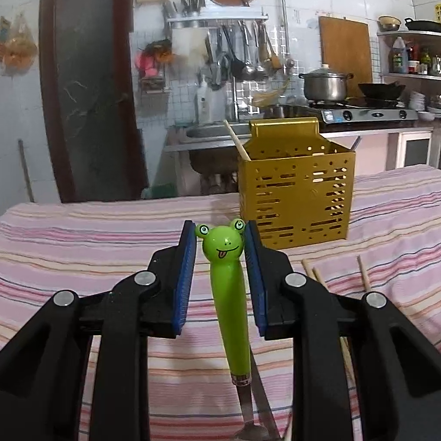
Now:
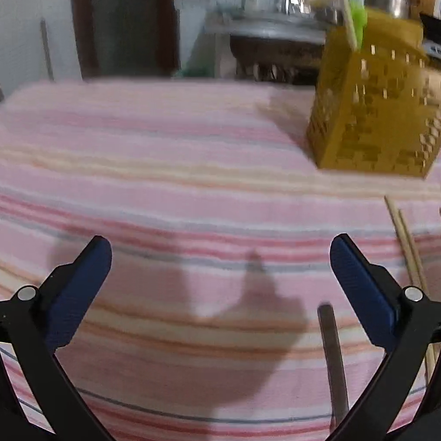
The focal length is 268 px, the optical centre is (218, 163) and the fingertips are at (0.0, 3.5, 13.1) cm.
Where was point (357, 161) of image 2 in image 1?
[276, 240]
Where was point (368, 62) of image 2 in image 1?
[258, 167]
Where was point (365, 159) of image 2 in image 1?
[282, 237]
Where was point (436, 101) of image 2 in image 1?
[330, 177]
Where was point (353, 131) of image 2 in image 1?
[264, 219]
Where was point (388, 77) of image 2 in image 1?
[279, 172]
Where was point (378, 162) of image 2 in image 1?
[295, 236]
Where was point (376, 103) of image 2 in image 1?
[275, 194]
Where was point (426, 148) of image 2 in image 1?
[335, 215]
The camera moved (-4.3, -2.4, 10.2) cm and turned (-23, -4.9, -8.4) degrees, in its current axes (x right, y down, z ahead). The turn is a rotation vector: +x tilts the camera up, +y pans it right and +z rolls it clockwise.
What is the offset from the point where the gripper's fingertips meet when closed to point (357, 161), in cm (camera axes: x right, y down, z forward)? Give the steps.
Match in image 1: (276, 240)
Lens distortion: too large to triangulate
Estimated depth ≈ 25.5 cm
Right of the camera ≈ 14.6 cm
Down from the camera ≈ -0.1 cm
Offset = (right, down, depth) − fingertips = (14.6, -0.1, 25.5) − (0.0, 3.5, 13.1) = (14.6, -3.6, 12.4) cm
Between the fingers? no
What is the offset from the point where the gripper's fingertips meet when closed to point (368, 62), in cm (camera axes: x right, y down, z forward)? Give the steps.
Match in image 1: (258, 167)
Lens distortion: too large to triangulate
Estimated depth ≈ 19.1 cm
Right of the camera ≈ 12.7 cm
Down from the camera ≈ -8.6 cm
Offset = (right, down, depth) − fingertips = (12.7, -8.6, 19.1) − (0.0, 3.5, 13.1) = (12.7, -12.1, 6.0) cm
Between the fingers? no
